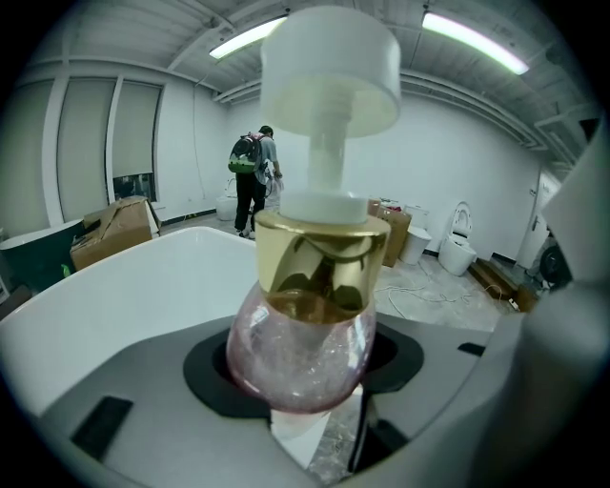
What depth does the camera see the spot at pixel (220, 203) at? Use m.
2.343 metres
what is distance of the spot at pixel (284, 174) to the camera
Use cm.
244.8 centimetres
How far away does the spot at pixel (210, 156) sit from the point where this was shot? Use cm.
243.6 centimetres
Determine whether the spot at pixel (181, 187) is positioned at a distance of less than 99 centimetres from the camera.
no
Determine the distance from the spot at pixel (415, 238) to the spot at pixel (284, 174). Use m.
2.290 metres
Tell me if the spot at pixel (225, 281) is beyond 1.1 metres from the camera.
no
